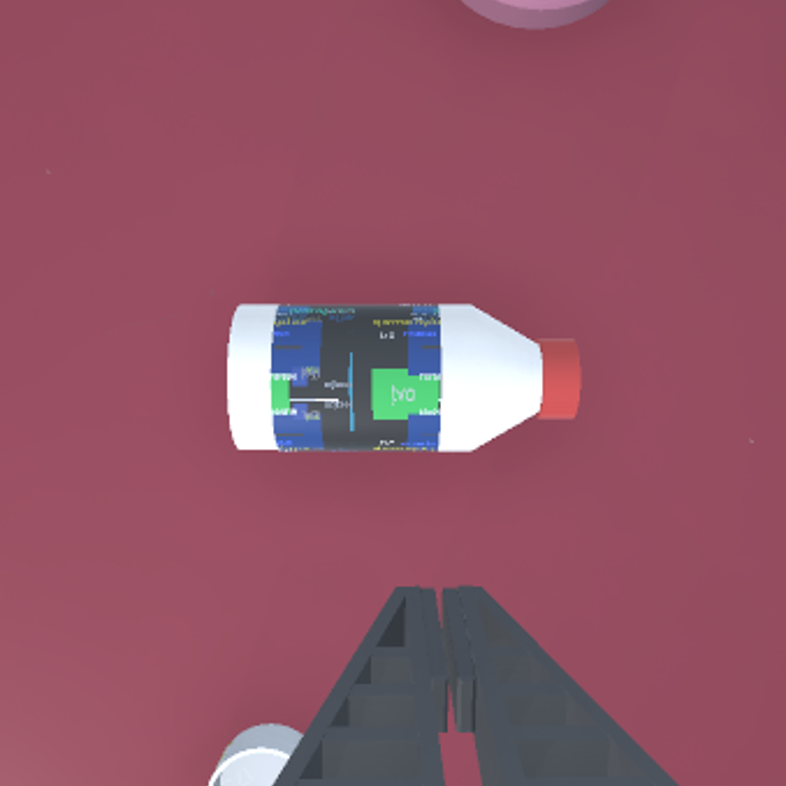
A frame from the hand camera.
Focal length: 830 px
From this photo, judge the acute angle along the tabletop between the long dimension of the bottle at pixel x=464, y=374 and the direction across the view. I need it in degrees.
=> around 0°
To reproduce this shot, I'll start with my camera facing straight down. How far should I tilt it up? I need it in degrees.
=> around 0°
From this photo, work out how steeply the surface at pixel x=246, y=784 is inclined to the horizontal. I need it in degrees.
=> around 0°
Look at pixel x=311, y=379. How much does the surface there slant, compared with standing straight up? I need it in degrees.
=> around 88°
